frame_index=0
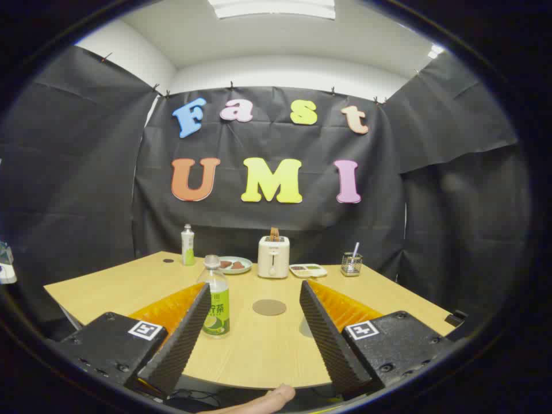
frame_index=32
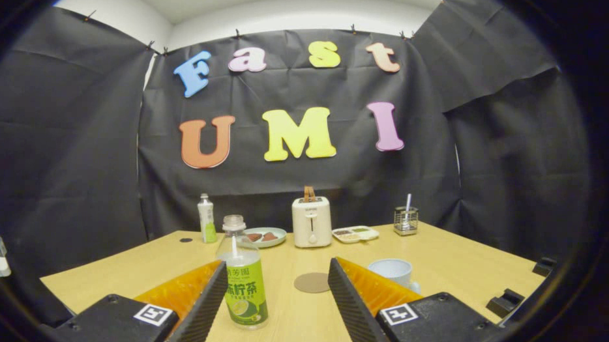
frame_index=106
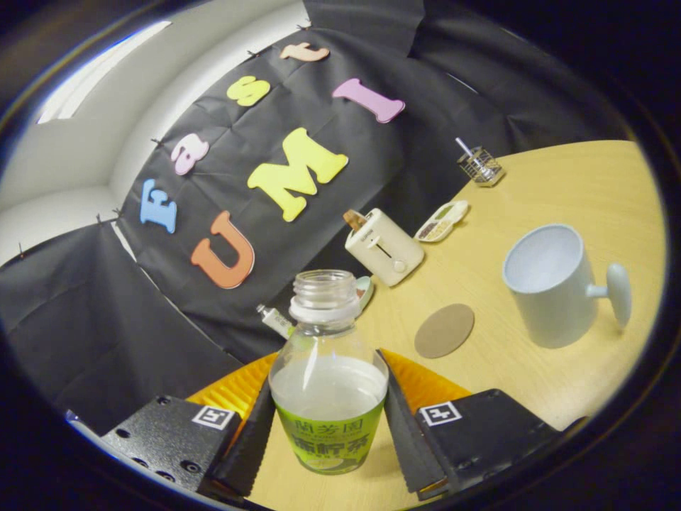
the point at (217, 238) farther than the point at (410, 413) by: 79.7 centimeters
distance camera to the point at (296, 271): 83.4 centimeters
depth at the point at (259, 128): 75.5 centimeters
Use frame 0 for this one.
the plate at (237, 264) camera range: 79.8 centimeters
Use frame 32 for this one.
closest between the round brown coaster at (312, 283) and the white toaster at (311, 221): the round brown coaster
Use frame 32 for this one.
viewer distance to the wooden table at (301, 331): 22.1 centimeters
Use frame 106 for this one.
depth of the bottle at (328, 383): 8.2 centimeters
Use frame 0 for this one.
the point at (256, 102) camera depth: 108.9 centimeters
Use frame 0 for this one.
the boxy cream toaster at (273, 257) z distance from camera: 68.2 centimeters
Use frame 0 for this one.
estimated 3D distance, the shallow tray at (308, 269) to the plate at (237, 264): 32.2 centimeters
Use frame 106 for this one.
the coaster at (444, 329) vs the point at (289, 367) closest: the point at (289, 367)
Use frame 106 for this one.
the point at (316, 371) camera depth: 8.5 centimeters
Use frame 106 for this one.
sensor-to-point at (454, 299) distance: 33.8 centimeters
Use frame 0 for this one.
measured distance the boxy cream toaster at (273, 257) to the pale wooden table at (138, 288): 50.7 centimeters
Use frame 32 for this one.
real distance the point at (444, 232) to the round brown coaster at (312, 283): 51.0 centimeters
